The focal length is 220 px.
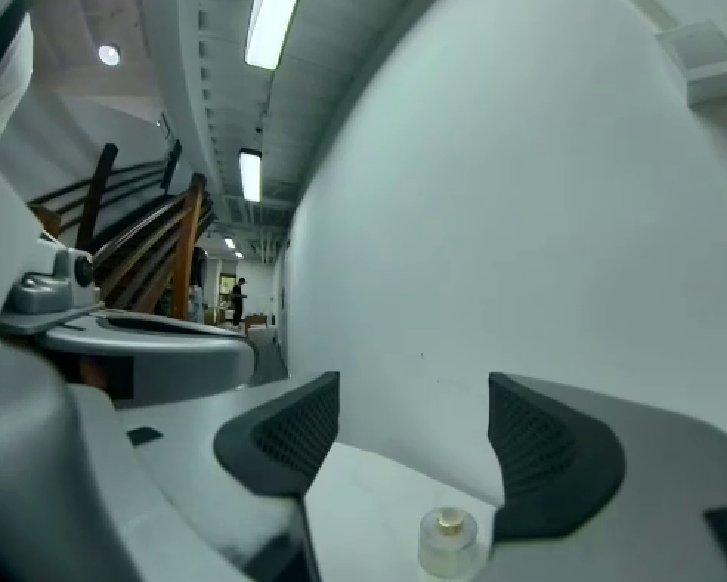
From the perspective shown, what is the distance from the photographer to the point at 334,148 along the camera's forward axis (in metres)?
1.322

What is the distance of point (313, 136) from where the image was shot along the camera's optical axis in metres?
1.862

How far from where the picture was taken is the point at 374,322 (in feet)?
2.168

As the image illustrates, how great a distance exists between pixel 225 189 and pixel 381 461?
3.741 metres

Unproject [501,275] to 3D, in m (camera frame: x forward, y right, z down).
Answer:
(0.288, 0.202, -0.019)

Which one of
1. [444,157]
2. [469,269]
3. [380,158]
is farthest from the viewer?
[380,158]

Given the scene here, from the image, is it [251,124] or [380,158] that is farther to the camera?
[251,124]

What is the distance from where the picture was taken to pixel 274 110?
1.493 meters

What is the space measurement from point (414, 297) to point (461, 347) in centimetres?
16.3

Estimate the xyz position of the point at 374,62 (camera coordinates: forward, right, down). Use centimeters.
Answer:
(84.0, -0.2, -121.3)

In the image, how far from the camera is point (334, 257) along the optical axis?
3.528 ft

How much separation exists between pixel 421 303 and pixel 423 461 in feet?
1.187

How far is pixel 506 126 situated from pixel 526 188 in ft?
0.422

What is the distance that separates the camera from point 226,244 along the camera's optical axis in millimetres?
5070

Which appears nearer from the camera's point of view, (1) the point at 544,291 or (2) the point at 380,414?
(1) the point at 544,291

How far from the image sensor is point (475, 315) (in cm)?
33.4

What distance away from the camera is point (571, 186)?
7.18 inches

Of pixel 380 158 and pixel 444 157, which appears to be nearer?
pixel 444 157

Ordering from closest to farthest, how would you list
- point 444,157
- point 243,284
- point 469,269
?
point 469,269, point 444,157, point 243,284

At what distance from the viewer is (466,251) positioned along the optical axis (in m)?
0.352

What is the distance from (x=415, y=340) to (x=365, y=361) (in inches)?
11.22

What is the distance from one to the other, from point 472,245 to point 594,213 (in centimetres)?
19.6

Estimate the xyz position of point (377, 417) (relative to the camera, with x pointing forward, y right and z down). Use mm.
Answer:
(635, 31, 377)
